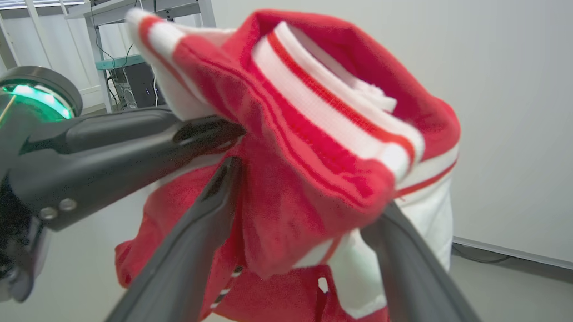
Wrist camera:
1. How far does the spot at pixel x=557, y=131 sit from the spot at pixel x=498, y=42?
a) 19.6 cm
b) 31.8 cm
a
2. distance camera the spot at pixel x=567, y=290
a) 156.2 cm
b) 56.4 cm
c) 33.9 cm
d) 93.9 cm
b
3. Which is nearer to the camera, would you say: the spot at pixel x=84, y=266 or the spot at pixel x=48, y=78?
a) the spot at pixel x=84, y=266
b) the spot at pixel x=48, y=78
b
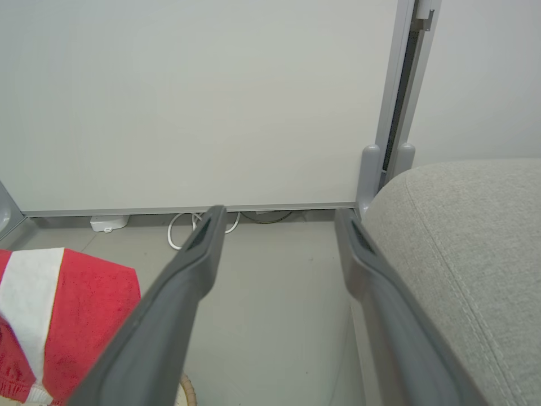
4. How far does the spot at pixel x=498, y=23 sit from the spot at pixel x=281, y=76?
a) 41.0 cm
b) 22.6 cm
a
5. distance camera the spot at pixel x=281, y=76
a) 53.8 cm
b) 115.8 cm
a
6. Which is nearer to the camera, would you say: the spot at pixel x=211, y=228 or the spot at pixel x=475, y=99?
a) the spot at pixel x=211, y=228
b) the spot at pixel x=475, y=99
a
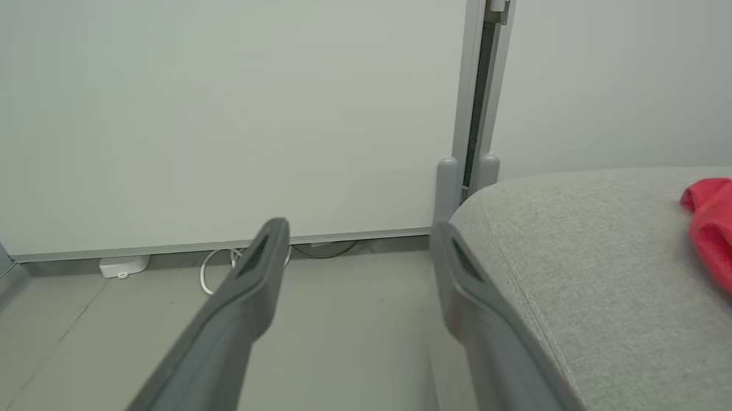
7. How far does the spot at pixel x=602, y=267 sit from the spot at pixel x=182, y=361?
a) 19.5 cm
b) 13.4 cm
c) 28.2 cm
c
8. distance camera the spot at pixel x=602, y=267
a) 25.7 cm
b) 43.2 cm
a
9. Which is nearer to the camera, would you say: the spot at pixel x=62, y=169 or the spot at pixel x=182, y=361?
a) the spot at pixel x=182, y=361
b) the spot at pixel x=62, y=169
a
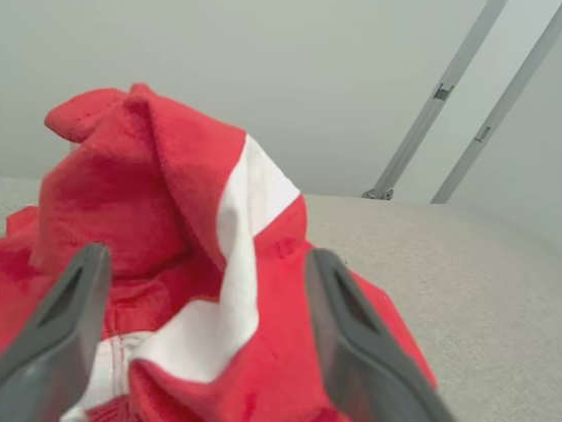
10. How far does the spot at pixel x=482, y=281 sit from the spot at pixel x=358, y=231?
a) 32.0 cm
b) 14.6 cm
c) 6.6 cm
b
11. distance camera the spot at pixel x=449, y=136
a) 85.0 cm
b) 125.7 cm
b
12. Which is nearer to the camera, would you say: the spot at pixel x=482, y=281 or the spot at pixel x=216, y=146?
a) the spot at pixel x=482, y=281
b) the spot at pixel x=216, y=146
b
